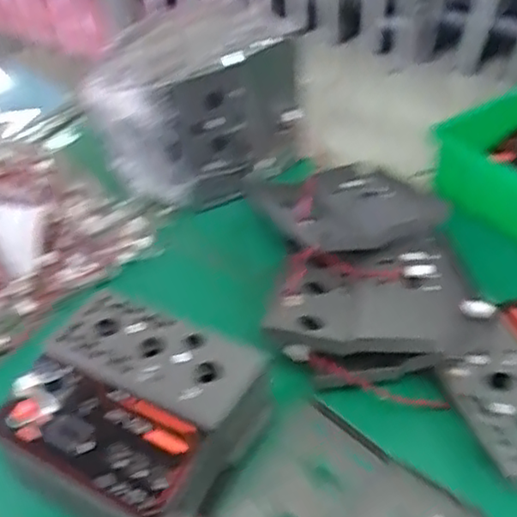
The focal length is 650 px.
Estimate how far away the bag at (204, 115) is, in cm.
71.0
